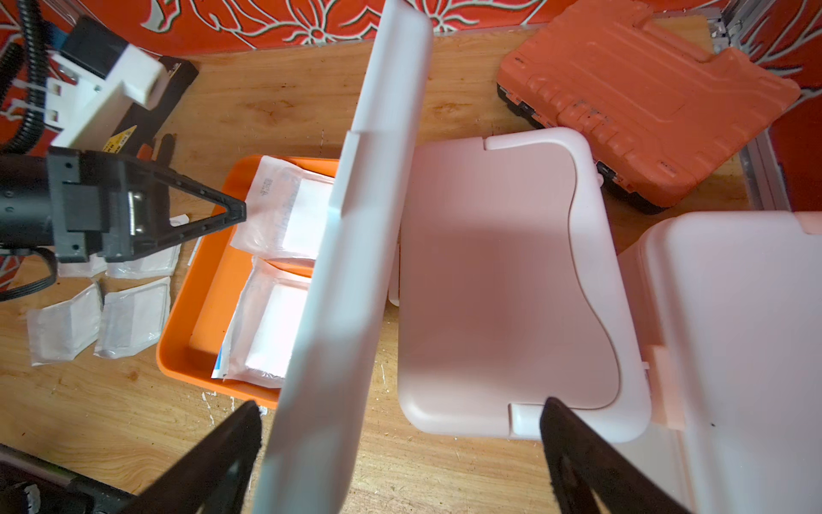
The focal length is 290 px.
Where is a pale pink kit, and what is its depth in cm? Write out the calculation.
Position in the image: (488, 288)
Edges: (523, 439), (528, 131)
Size in pixels = √((528 - 523)² + (439 - 131)²) = 308 px
Physical size ≈ 20.9 cm
Distance from the camera = focal length · physical size / size in pixels = 290 · 20.9 / 308 = 19.7 cm
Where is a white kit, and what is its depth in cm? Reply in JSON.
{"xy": [734, 334], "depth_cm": 16.6}
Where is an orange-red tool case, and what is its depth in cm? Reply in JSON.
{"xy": [644, 102], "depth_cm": 33.2}
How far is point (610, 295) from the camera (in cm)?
18.3
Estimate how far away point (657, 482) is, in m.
0.187
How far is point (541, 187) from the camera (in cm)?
21.8
